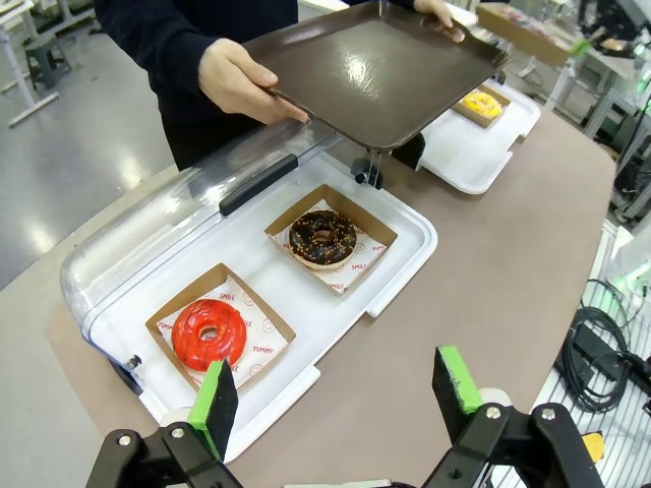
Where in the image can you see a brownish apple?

Not in frame

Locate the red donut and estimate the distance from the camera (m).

(209, 333), 0.419 m

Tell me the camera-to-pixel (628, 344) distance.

0.619 m

